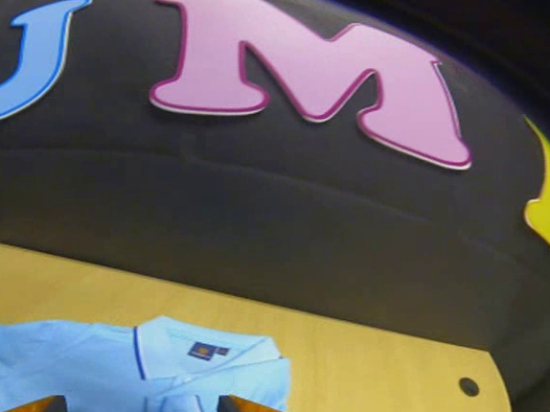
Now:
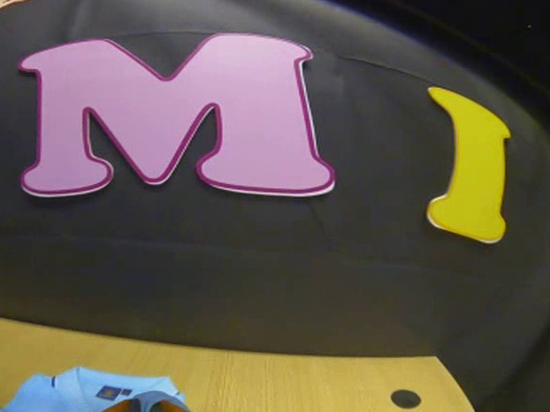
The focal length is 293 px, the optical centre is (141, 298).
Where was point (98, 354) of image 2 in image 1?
[177, 304]
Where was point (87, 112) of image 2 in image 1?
[243, 45]
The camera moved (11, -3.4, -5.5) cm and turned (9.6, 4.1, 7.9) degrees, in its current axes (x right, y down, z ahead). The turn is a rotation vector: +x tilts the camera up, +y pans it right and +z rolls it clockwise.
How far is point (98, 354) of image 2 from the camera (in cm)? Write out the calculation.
Match in image 1: (177, 304)
Lens distortion: too large to triangulate
Estimated depth ≈ 50.2 cm
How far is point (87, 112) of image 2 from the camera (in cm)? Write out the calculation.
Match in image 1: (243, 45)
Lens distortion: too large to triangulate
Estimated depth ≈ 26.9 cm
